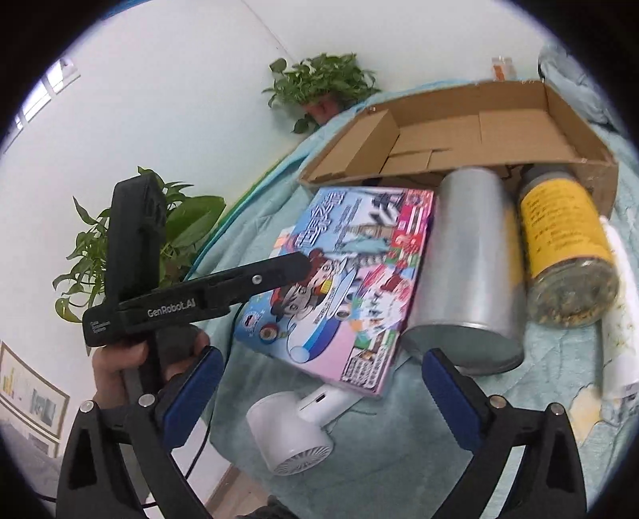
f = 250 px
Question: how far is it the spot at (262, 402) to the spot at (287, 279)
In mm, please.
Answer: 107 millimeters

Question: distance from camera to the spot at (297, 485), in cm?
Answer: 15.2 centimeters

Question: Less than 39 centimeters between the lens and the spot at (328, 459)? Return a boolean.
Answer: true

